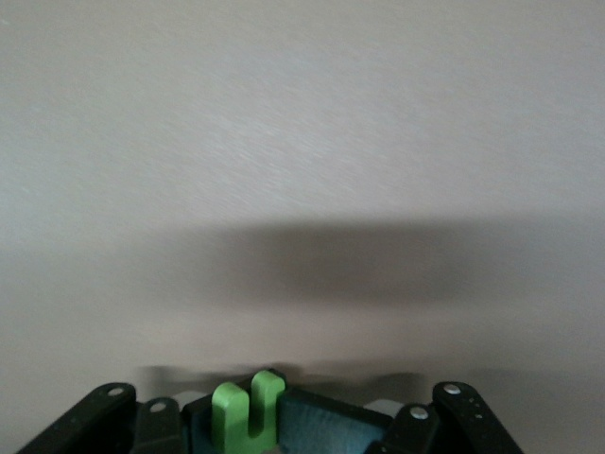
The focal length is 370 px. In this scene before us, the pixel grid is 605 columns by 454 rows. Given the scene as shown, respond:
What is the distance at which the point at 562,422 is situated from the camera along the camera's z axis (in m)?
0.130

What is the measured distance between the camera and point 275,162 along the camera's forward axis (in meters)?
0.132

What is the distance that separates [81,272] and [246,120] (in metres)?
0.087

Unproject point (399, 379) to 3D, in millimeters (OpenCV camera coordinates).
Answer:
(35, 55, 134)

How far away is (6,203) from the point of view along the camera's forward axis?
142 millimetres

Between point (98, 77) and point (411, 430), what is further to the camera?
point (98, 77)

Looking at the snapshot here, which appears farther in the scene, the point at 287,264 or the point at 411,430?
the point at 287,264

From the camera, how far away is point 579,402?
0.129 meters

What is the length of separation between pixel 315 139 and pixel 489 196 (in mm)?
64

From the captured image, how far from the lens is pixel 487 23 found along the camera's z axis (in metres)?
0.122

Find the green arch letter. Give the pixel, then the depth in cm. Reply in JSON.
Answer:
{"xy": [247, 411], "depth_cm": 11.8}

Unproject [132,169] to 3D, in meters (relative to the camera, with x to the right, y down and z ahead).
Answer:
(-0.065, -0.023, 0.136)

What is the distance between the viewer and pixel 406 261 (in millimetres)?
130

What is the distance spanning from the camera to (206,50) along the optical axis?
131 millimetres

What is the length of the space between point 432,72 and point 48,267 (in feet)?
0.528

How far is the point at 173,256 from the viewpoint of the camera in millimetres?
138

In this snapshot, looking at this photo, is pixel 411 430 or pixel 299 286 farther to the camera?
pixel 299 286

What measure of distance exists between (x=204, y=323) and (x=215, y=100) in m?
0.083
